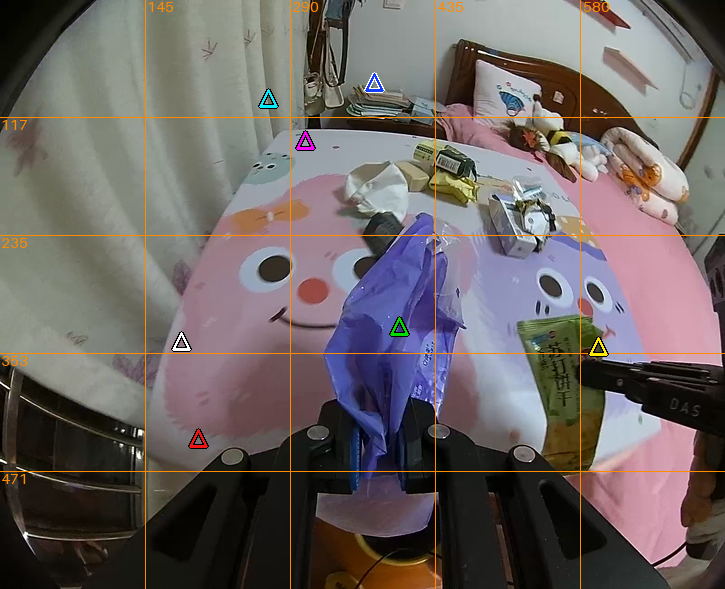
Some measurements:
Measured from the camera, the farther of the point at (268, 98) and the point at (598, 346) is the point at (268, 98).
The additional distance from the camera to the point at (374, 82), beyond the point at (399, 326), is 1048 millimeters.
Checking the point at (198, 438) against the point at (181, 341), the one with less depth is the point at (198, 438).
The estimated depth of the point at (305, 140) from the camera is 496 millimeters.
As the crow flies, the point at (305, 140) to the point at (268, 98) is 287 millimeters.
